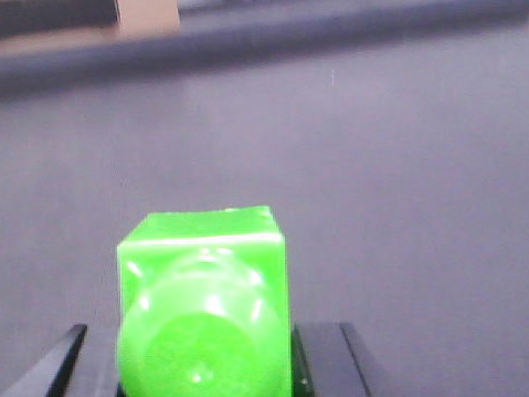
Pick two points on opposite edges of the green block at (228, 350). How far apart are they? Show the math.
Physical span ~ 3.1 cm
Edge pixels: (117, 354), (289, 349)
Span in the image = sqrt((289 - 117)**2 + (354 - 349)**2) = 172 px
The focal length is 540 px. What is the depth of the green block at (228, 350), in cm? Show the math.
Distance from the camera = focal length * physical span / span in the image = 540 * 3.1 / 172 = 9.7 cm
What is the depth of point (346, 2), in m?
1.039
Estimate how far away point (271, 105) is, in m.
0.886
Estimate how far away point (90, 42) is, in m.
0.980
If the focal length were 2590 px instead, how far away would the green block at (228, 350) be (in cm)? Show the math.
Distance from the camera = focal length * physical span / span in the image = 2590 * 3.1 / 172 = 46.7 cm
